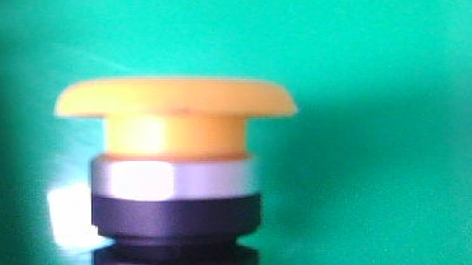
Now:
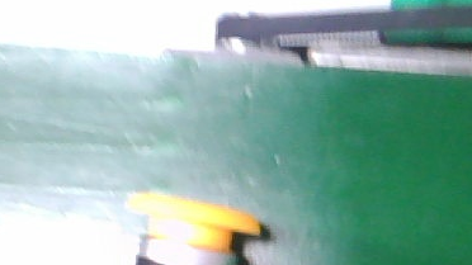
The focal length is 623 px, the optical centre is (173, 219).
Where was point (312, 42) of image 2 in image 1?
out of view
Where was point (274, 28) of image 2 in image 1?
out of view
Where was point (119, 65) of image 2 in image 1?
out of view
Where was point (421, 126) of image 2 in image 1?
out of view
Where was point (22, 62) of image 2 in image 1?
out of view
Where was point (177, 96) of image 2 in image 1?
out of view
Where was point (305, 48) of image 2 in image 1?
out of view
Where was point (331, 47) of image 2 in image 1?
out of view
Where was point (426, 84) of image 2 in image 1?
out of view
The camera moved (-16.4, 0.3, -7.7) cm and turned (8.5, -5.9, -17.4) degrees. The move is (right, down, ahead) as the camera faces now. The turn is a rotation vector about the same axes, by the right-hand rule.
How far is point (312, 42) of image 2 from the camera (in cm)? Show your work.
Match in image 1: out of view, so can't triangulate
Estimated depth: about 22.4 cm
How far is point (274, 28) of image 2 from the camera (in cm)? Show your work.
Match in image 1: out of view, so can't triangulate
Estimated depth: about 23.7 cm
